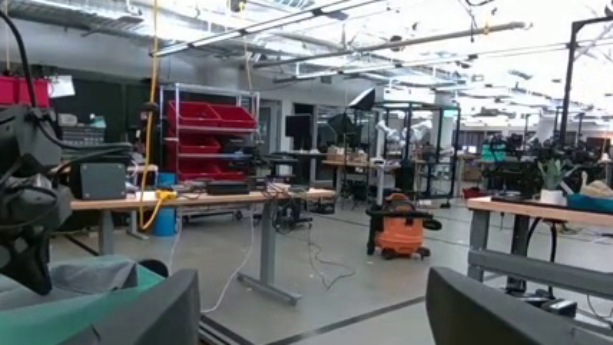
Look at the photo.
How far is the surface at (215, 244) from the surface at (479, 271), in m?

In the real scene, the surface at (215, 244) and the surface at (479, 271) are separated by 2.606 m, point to point.

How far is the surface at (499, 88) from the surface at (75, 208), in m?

In the real scene, the surface at (499, 88) and the surface at (75, 208) are separated by 5.182 m, point to point.

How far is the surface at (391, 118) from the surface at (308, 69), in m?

In the real scene, the surface at (391, 118) and the surface at (308, 69) are separated by 1.202 m, point to point.

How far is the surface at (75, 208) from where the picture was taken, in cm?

The z-distance from the camera to the surface at (75, 208) is 215.2 cm.

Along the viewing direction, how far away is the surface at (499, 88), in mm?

Looking through the camera, the surface at (499, 88) is about 5855 mm away.

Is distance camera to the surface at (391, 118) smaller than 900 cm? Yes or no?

Yes

